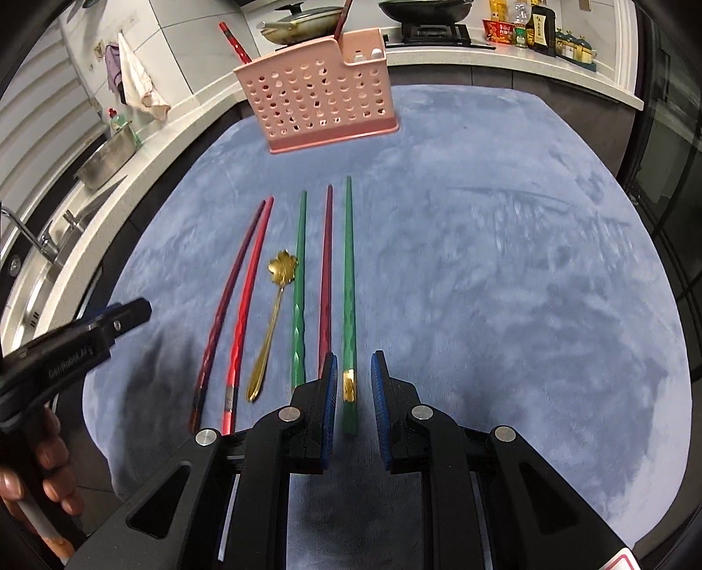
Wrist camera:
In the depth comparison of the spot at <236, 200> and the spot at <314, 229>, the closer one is the spot at <314, 229>.
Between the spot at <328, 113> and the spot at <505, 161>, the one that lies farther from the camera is the spot at <328, 113>.
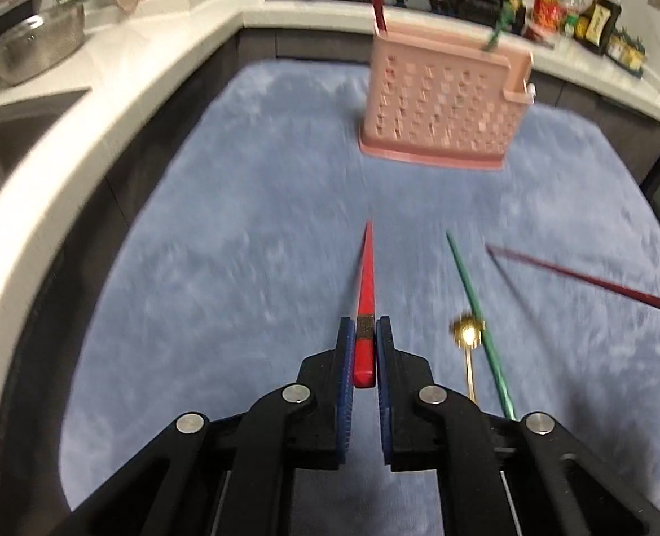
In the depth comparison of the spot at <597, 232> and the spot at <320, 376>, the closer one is the spot at <320, 376>.
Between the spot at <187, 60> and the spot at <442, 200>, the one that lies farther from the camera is the spot at <187, 60>.
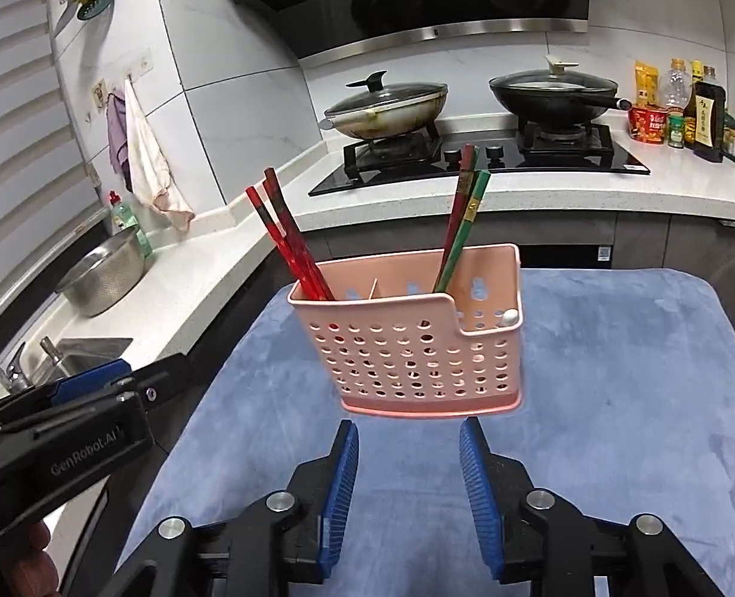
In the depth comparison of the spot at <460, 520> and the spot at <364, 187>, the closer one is the spot at <460, 520>.
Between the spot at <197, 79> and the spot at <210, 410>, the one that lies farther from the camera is the spot at <197, 79>.
